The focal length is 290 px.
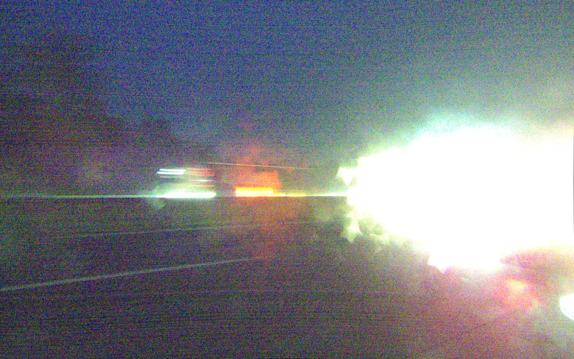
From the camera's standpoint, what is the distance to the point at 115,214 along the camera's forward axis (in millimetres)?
8731

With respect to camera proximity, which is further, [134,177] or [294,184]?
[134,177]

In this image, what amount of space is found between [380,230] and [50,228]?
30.4ft

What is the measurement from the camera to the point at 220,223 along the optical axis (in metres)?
9.90

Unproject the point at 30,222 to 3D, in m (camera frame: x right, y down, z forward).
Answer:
(-6.79, 1.02, 7.72)

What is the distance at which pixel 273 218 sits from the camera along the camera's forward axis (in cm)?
1105

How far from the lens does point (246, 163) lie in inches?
1275

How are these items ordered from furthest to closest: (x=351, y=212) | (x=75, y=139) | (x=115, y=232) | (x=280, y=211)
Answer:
(x=75, y=139) > (x=351, y=212) > (x=280, y=211) > (x=115, y=232)

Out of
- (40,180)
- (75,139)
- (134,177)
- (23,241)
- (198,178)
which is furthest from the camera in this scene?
(134,177)

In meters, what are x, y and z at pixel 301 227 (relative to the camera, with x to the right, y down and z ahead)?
(0.39, 1.36, 9.09)

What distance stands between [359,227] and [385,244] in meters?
2.52

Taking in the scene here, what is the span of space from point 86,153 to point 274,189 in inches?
1365

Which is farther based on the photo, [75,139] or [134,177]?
[134,177]

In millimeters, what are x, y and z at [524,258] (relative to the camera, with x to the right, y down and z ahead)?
(4803, 1515, 6004)

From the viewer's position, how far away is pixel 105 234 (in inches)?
308

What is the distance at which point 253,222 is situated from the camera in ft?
33.3

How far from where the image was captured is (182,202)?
9757 mm

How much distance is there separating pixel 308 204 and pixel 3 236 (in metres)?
9.29

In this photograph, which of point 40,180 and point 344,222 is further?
point 40,180

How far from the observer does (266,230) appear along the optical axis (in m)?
8.72

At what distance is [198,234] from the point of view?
7.74m

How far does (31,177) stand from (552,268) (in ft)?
154

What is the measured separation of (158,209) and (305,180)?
27.7 metres
